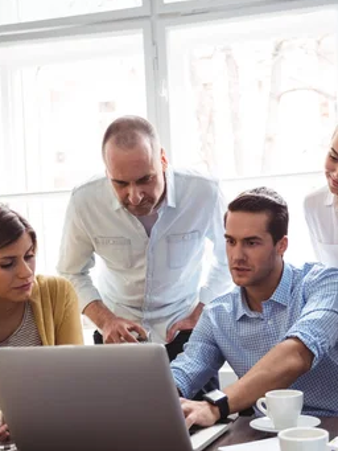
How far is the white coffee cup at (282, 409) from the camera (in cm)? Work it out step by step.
Edges: (256, 403), (303, 403)
Actual size ~ 9.7 cm
Apparent size = 303 - 256 = 47 px
Focal length ~ 680 px
Depth = focal length * actual size / apparent size = 680 * 9.7 / 47 = 140.3 cm
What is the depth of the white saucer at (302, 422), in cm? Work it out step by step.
Edges: (249, 425), (321, 422)
Actual size ~ 15.3 cm
Apparent size = sqrt((321 - 249)**2 + (425 - 422)**2) = 72 px
Depth = focal length * actual size / apparent size = 680 * 15.3 / 72 = 144.5 cm
